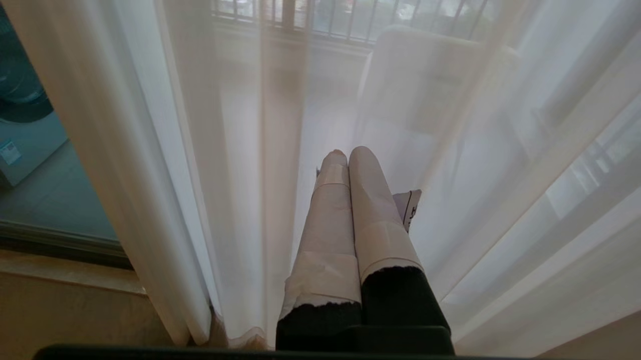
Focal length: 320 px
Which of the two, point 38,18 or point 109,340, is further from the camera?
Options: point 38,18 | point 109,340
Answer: point 109,340
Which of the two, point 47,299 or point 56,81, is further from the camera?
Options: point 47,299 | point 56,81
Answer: point 47,299
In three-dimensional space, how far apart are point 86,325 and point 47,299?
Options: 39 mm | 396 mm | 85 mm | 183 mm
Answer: 183 mm
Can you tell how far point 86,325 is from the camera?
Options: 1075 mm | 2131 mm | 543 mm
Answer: 1075 mm
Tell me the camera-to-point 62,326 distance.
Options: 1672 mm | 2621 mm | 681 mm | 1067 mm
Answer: 1067 mm
